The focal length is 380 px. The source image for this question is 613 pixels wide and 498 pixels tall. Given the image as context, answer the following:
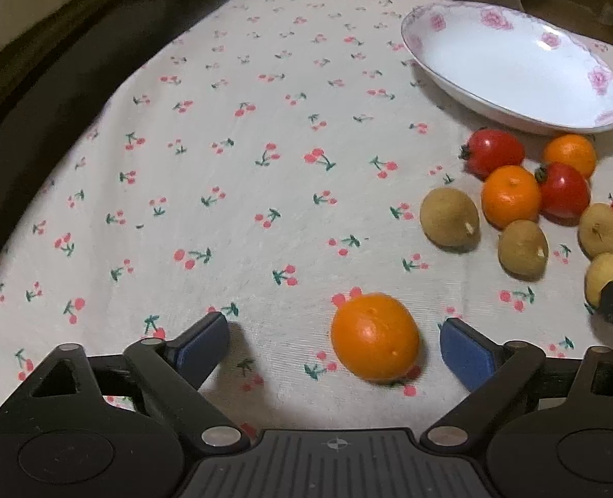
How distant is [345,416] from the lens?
144 mm

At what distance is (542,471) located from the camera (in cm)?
4.5

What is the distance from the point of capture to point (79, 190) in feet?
0.678

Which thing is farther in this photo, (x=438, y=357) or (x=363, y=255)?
(x=363, y=255)

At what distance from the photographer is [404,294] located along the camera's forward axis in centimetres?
17.1

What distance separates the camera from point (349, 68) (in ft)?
0.883

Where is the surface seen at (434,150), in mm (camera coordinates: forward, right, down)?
(217, 76, -59)

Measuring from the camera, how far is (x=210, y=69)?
0.900 ft

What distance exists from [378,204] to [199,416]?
152mm

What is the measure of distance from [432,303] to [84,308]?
169 mm

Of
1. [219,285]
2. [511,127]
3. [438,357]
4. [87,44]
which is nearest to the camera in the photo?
[438,357]

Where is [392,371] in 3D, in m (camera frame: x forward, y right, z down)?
(0.134, 0.031, 0.045)

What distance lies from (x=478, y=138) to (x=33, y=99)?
0.292 m

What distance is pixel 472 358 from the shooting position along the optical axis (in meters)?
0.118

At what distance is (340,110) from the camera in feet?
0.781

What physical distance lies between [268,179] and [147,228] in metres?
0.072

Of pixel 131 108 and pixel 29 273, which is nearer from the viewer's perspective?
pixel 29 273

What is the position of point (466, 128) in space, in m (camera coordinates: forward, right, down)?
(0.226, 0.104, -0.079)

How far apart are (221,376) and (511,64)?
312 millimetres

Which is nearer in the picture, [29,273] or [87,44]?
[29,273]

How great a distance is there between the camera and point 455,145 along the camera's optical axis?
21.9cm

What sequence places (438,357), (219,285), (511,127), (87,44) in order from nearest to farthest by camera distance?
1. (438,357)
2. (219,285)
3. (511,127)
4. (87,44)

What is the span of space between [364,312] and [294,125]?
142mm
